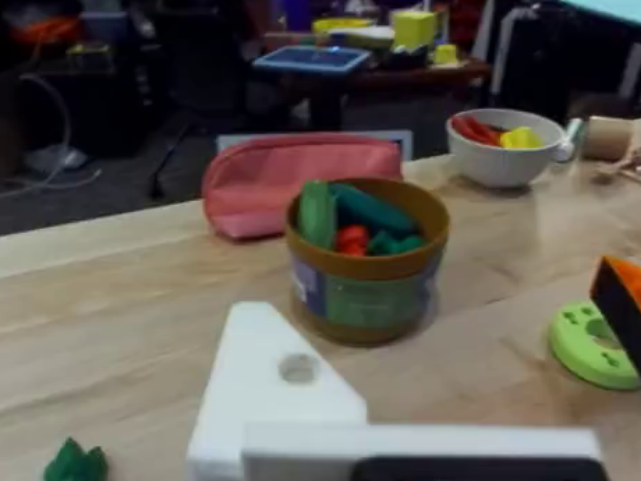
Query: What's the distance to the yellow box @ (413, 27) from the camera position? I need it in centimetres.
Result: 160.7 centimetres
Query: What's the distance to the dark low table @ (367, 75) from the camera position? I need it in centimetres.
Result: 151.4 centimetres
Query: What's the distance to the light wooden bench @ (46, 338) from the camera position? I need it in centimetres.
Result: 45.3 centimetres
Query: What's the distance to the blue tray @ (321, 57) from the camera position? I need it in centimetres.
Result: 156.2 centimetres
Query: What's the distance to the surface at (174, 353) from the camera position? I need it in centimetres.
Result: 43.3 centimetres
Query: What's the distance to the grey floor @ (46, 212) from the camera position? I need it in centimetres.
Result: 247.8 centimetres
